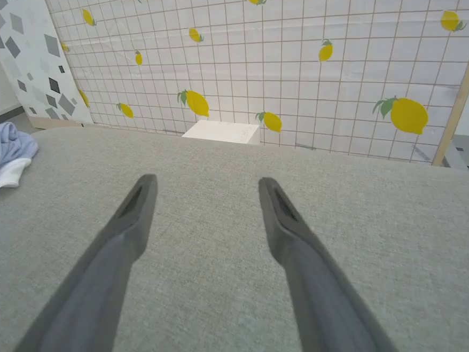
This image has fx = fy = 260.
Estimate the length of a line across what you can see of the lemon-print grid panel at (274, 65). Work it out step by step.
Real size ≈ 125.0 cm
Edges: (69, 65), (467, 65)
Apparent size = 467 - 69 = 398 px
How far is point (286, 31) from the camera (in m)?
0.663
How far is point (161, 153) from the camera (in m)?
0.320
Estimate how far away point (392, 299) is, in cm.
13.6
